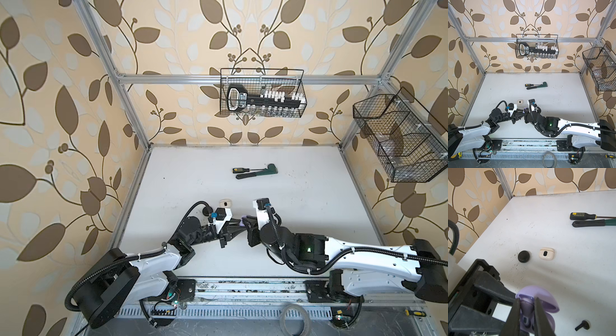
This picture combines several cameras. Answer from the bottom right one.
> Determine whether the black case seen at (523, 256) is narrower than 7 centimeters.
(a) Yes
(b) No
(a) Yes
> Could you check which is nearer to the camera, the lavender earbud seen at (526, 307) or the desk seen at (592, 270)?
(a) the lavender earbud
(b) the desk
(a) the lavender earbud
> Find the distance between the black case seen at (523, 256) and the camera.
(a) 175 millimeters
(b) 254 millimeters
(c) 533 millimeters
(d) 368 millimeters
(d) 368 millimeters
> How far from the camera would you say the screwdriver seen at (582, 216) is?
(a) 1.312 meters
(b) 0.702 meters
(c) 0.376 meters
(c) 0.376 meters
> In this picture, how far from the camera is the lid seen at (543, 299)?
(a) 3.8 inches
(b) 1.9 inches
(a) 3.8 inches
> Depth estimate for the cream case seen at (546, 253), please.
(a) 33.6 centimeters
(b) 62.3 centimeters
(a) 33.6 centimeters
